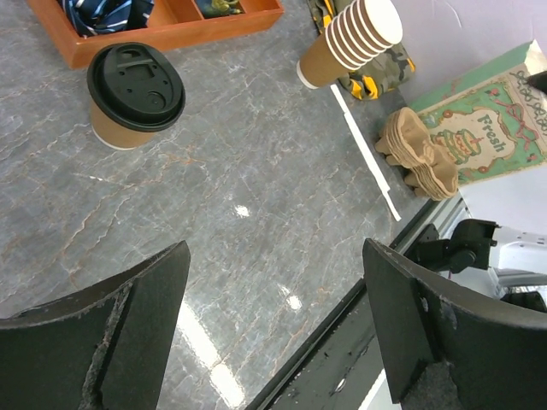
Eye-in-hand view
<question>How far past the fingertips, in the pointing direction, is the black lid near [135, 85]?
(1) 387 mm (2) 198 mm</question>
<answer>(2) 198 mm</answer>
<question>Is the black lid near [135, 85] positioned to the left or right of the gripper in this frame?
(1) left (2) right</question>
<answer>(1) left</answer>
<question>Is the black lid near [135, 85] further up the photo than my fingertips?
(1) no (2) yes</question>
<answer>(2) yes</answer>
